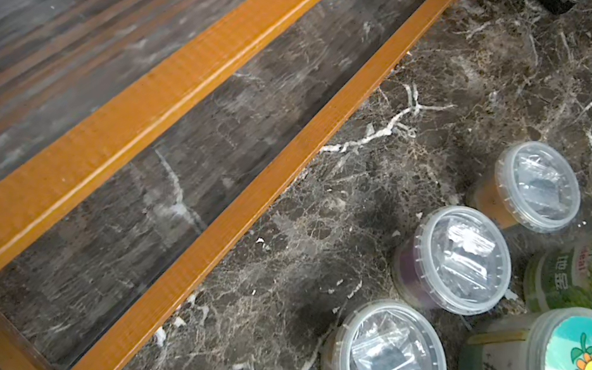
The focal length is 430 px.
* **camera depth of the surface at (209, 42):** 6.8 in.
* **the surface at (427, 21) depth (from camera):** 16.7 in.
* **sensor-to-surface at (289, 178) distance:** 13.2 in.
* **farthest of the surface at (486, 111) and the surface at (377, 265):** The surface at (486, 111).
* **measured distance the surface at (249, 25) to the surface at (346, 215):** 7.8 in.
